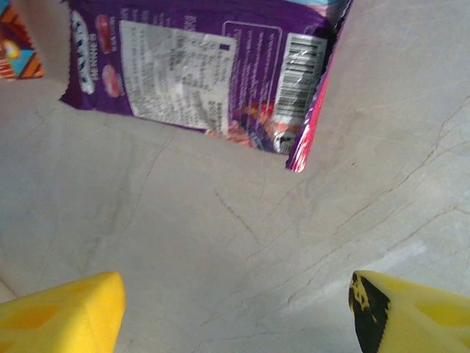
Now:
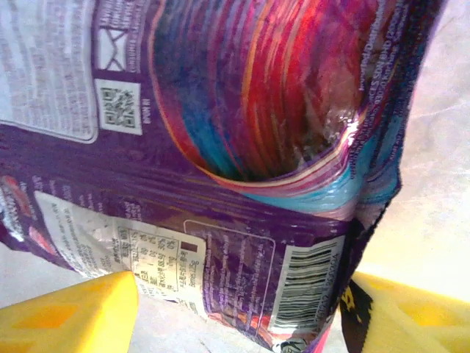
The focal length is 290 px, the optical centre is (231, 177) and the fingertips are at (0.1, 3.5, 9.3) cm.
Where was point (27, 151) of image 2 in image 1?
out of view
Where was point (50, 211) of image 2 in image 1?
[129, 36]
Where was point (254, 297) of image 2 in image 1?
[264, 84]
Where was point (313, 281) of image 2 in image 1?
[304, 70]
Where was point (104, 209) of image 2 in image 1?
[170, 23]
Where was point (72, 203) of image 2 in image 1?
[147, 23]
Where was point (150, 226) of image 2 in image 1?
[200, 34]
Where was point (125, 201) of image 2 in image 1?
[185, 14]
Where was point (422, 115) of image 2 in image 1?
out of view
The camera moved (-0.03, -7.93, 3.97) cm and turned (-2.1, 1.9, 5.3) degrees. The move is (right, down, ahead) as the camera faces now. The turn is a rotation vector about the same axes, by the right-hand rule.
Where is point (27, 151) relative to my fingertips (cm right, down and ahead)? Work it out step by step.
In image 1: out of view, so can't triangulate
Estimated depth ≈ 8.8 cm
Right of the camera = (x - centre x) * depth / focal length = (27 - 231) * 8.8 / 290 = -6.2 cm
Down from the camera = (y - centre y) * depth / focal length = (151 - 177) * 8.8 / 290 = -0.8 cm
Offset = (right, down, depth) - fingertips = (-6.2, -0.8, 8.8) - (0.1, 3.5, 9.3) = (-6.3, -4.3, -0.5) cm
If I closed now, would that point be between the fingertips? no
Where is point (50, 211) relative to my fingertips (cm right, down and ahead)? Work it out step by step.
In image 1: (129, 36)
Lens distortion: small
Without the rotation = (129, 36) rotated by (2.1, -1.9, -5.3) degrees = (103, 32)
Disparity in y = 32 - 211 = -179 px
Pixels from centre = 32 - 177 = -145 px
Depth = (focal length * move down - pixels from centre * move ahead) / disparity = (290 * (-7.93) - (-145) * 3.97) / (-179) = (-2299.7 - (-575.65)) / (-179) = -1724.05 / (-179) = 9.6 cm
Right of the camera = (x - centre x) * depth / focal length = (50 - 231) * 9.6 / 290 = -6.0 cm
Down from the camera = (y - centre y) * depth / focal length = (211 - 177) * 9.6 / 290 = 1.1 cm
Offset = (right, down, depth) - fingertips = (-6.0, 1.1, 9.6) - (0.1, 3.5, 9.3) = (-6.1, -2.4, 0.3) cm
If I closed now, would that point be between the fingertips? no
